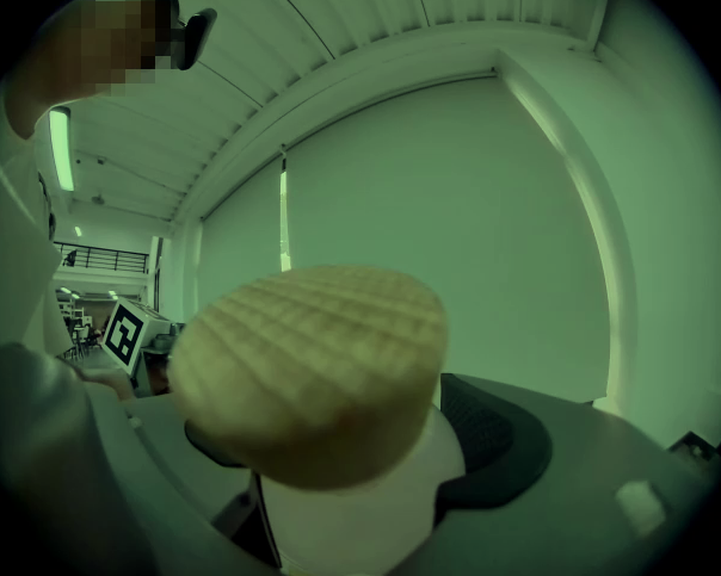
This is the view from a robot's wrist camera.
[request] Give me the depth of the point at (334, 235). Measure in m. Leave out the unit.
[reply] 1.031
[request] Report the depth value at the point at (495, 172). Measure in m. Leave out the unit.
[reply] 0.656
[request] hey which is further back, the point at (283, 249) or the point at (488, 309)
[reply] point at (283, 249)
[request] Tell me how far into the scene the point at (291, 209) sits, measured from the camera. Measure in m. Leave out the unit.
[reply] 1.214
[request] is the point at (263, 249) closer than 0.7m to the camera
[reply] nope
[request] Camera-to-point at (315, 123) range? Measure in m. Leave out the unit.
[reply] 1.116
